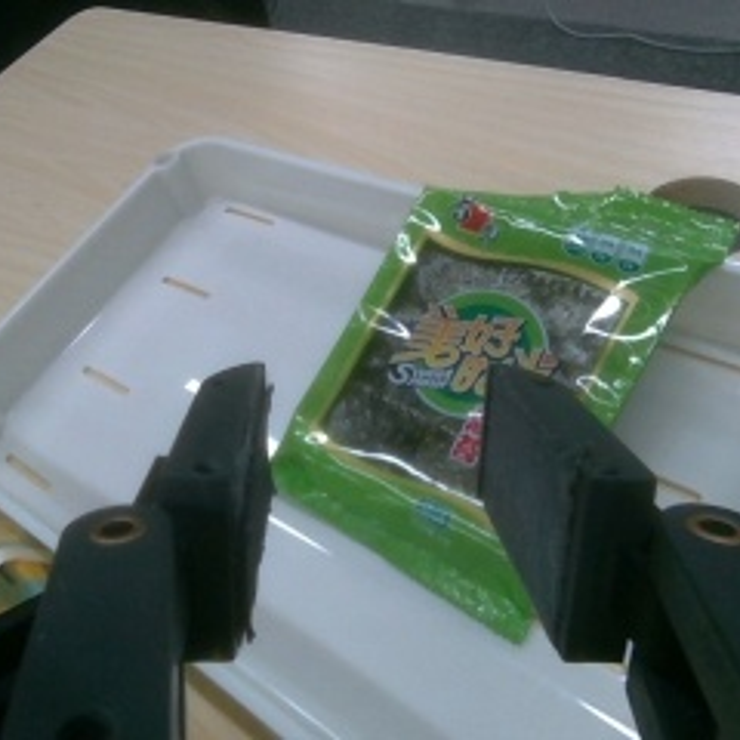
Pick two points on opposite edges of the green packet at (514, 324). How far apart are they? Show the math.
Physical span ≈ 15.4 cm
Opposite edges: (391, 560), (583, 194)
Apparent span = √((583 − 391)² + (560 − 194)²) = 413 px
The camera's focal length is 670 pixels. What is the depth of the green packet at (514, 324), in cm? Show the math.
Depth = focal length × physical span / apparent span = 670 × 15.4 / 413 = 25.0 cm
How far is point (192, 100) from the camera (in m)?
0.46
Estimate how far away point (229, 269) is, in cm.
35.2
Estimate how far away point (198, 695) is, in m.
0.24
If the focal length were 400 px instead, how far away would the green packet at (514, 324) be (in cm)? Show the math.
Depth = focal length × physical span / apparent span = 400 × 15.4 / 413 = 14.9 cm
